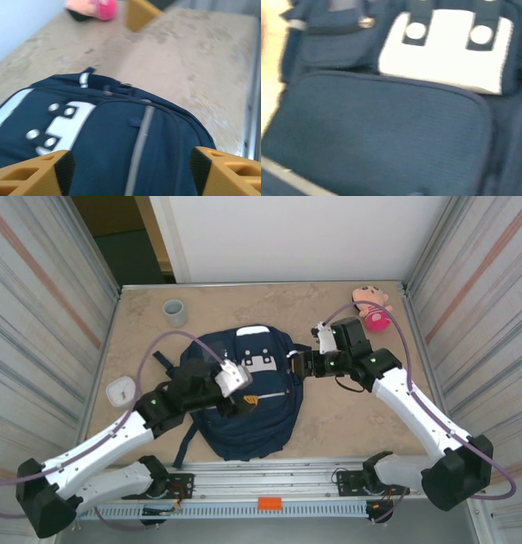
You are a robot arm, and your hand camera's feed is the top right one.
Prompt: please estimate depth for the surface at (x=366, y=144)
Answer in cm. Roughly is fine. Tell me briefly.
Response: The camera sees the surface at (x=366, y=144) at a depth of 25 centimeters.

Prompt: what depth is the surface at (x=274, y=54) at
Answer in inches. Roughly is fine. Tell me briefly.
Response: The distance from the camera to the surface at (x=274, y=54) is 22 inches.

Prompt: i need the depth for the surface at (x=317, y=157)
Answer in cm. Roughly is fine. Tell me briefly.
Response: From the lens, the surface at (x=317, y=157) is about 28 centimeters away.

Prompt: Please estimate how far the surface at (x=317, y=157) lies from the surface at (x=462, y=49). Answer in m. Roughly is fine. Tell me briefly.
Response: The surface at (x=317, y=157) and the surface at (x=462, y=49) are 0.15 meters apart.

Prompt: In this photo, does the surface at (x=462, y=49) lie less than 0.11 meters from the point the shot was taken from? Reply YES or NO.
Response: NO.

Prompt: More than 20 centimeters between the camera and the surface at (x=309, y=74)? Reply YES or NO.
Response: YES.

